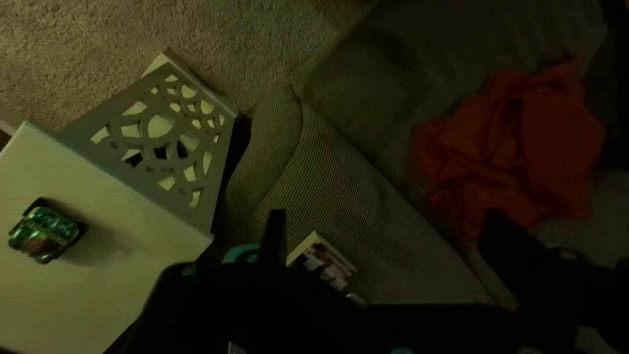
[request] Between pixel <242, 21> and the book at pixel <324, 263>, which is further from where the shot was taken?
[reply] pixel <242, 21>
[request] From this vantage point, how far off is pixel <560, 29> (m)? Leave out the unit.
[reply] 0.755
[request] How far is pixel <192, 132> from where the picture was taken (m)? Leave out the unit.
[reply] 0.774
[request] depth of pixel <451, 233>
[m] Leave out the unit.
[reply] 0.927
